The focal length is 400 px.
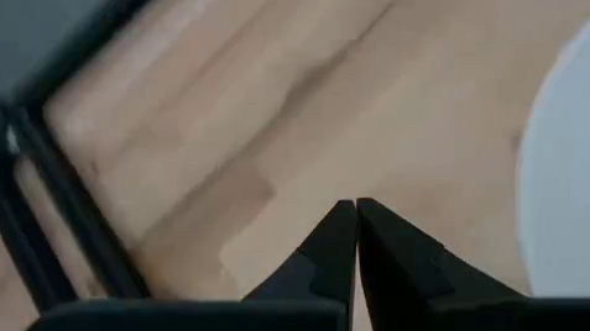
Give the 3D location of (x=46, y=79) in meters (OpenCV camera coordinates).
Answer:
(-0.232, -0.081, 0.384)

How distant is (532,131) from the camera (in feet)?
0.83

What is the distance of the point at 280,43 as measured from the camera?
1.071 ft

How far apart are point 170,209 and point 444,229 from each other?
210mm

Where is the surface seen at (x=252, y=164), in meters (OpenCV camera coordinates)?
(-0.032, -0.001, 0.313)

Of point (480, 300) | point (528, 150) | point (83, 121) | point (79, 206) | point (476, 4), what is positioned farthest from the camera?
point (83, 121)

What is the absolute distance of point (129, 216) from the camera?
1.114 feet

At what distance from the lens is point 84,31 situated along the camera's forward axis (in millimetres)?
378

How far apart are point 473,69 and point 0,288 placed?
430mm

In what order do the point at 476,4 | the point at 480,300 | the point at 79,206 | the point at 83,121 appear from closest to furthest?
the point at 480,300 → the point at 476,4 → the point at 79,206 → the point at 83,121

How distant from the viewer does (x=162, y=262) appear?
12.66 inches

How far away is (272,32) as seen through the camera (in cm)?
33.1

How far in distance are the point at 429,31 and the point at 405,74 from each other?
0.04 metres

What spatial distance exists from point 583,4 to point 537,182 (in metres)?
0.13

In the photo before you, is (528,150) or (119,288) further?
(119,288)

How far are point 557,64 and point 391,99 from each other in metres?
0.11

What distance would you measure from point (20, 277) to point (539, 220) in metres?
0.39

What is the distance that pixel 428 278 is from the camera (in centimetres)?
6.3

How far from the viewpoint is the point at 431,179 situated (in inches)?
10.61

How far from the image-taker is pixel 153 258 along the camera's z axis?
1.064 ft

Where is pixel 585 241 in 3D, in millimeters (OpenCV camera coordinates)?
(177, 46, 233)

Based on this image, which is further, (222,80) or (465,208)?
(222,80)

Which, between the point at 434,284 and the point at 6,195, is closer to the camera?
the point at 434,284
